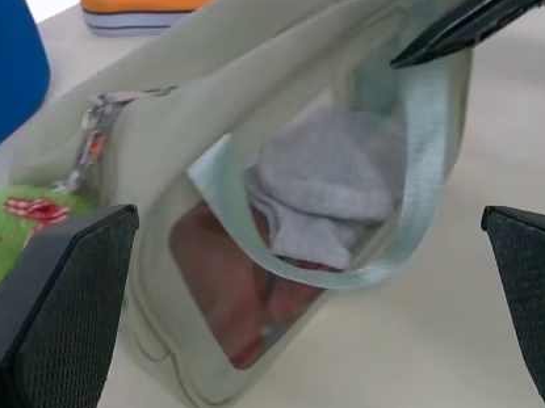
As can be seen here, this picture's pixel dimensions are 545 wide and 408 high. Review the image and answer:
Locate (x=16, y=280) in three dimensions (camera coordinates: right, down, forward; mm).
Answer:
(-34, 10, 68)

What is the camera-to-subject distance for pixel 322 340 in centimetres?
27.9

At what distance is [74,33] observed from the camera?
56.4cm

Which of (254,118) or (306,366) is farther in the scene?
(306,366)

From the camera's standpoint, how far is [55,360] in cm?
6.7

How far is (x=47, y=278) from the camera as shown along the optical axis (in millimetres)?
68

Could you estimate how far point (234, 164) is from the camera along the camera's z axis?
188mm

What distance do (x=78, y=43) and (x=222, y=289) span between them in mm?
424

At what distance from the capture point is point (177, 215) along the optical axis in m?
0.18

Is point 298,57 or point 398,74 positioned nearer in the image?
point 298,57

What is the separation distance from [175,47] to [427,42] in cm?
11.9

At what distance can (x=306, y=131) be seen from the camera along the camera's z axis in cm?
30.0

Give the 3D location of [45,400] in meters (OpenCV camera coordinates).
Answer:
(-0.028, 0.024, 0.064)

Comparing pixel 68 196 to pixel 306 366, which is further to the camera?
pixel 306 366

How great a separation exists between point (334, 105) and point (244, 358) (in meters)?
0.15

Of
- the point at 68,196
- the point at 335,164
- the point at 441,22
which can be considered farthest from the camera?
the point at 335,164

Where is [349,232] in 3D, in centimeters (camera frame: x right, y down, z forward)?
(4.2, 1.6, 28.4)

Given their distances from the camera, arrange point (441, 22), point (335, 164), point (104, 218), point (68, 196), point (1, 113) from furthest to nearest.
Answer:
point (1, 113), point (335, 164), point (441, 22), point (68, 196), point (104, 218)

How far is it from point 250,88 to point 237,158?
26mm

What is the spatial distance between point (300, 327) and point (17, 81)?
0.33m

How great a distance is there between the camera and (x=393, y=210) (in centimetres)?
29.4

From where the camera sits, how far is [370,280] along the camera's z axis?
0.26 metres

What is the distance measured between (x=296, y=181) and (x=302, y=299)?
0.211 ft
